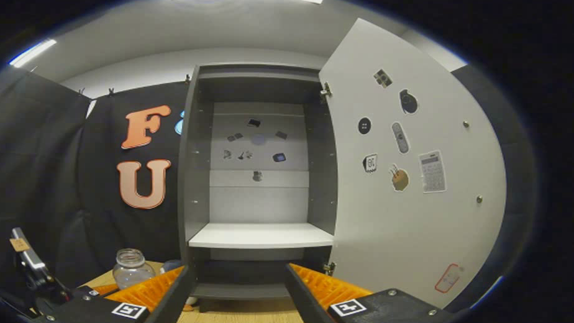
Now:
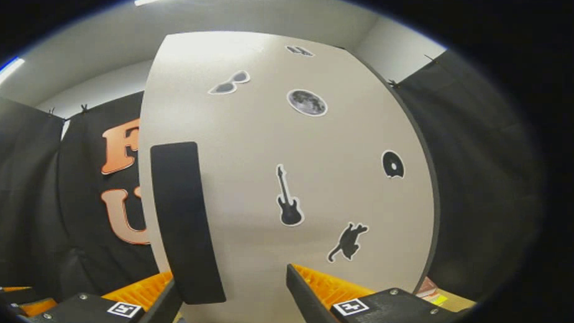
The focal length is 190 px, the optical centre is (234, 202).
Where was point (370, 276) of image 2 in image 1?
[318, 245]
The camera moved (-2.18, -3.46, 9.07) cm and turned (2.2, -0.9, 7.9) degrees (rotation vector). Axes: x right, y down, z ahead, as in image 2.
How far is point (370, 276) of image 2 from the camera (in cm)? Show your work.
Same point in image 1: (318, 245)
Lens distortion: too large to triangulate
Depth by eye ≈ 15.3 cm
